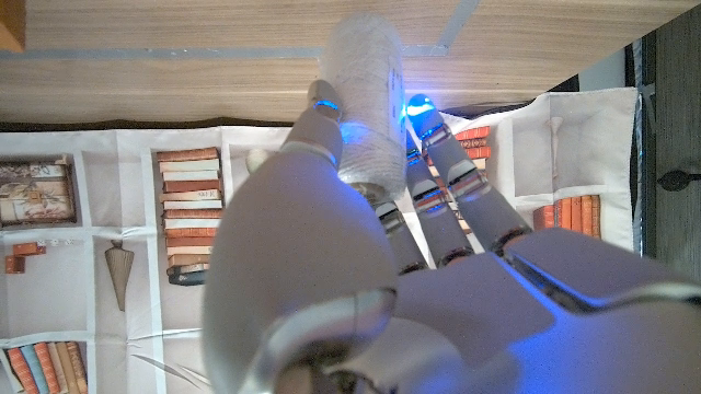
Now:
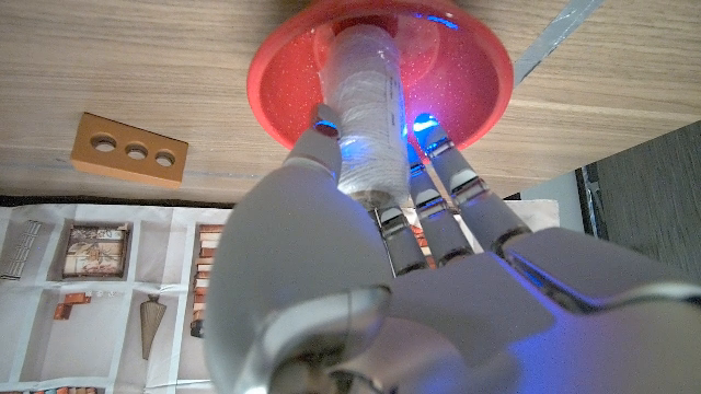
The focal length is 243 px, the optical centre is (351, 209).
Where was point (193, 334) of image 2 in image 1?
[171, 281]
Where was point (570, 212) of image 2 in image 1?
hidden
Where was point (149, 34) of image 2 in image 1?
out of view
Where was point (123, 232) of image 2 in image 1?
[63, 167]
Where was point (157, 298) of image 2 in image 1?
[120, 243]
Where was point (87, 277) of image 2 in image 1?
[33, 224]
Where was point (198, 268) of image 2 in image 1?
[165, 206]
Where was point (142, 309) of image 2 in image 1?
[108, 257]
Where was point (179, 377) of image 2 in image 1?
[163, 327]
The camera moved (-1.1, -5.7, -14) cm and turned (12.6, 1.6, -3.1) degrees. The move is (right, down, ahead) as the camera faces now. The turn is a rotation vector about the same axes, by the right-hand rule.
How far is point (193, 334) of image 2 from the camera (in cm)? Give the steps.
In image 1: (171, 281)
Lens distortion: small, but non-square pixels can throw off triangulation
Depth by eye ≈ 59.2 cm
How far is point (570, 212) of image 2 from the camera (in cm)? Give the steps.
In image 1: hidden, so can't triangulate
Depth by eye ≈ 155.4 cm
